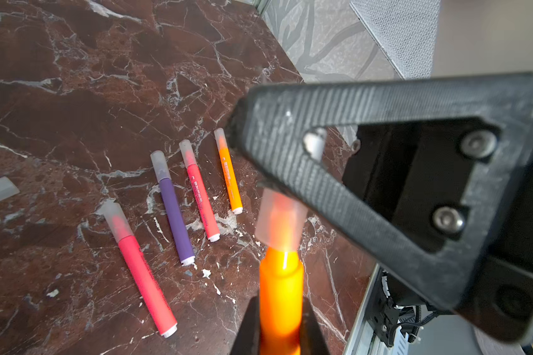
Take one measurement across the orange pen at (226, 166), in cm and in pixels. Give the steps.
Actual span: about 13.6 cm
Edges: (218, 128), (238, 214)
Apparent span = sqrt((238 - 218)^2 + (214 - 128)^2) = 88 px
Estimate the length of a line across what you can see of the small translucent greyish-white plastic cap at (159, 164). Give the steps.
Actual span: about 3.5 cm
Edges: (156, 151), (164, 178)
Apparent span = sqrt((164 - 156)^2 + (178 - 151)^2) = 28 px
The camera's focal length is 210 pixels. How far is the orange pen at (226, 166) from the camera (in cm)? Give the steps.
Distance = focal length * actual span / apparent span = 210 * 13.6 / 88 = 32.5 cm
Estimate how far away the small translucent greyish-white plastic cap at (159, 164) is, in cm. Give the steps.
Distance = focal length * actual span / apparent span = 210 * 3.5 / 28 = 26.2 cm
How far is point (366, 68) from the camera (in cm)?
59.3
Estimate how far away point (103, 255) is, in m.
0.206
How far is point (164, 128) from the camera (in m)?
0.298
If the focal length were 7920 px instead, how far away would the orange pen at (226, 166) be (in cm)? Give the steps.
Distance = focal length * actual span / apparent span = 7920 * 13.6 / 88 = 1224.0 cm
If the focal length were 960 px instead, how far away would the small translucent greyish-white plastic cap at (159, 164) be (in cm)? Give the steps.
Distance = focal length * actual span / apparent span = 960 * 3.5 / 28 = 120.0 cm
